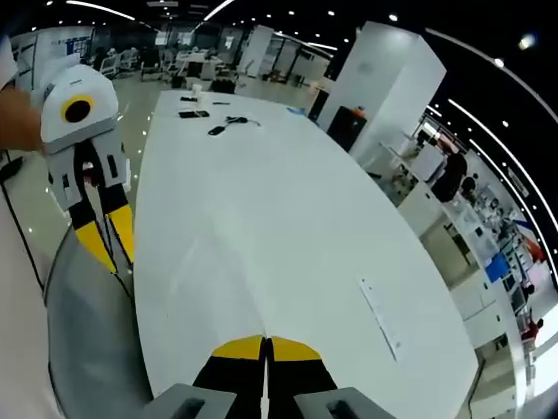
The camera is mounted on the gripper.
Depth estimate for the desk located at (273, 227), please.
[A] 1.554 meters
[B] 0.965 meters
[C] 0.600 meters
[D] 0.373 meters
[C] 0.600 meters
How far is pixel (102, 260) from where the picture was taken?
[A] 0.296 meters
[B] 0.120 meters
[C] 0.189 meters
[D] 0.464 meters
[B] 0.120 meters
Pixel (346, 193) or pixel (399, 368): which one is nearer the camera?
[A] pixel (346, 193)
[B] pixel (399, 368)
[B] pixel (399, 368)
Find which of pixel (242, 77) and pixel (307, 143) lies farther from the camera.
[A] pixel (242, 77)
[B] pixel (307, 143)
[A] pixel (242, 77)
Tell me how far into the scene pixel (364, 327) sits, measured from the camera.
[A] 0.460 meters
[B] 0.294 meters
[A] 0.460 meters
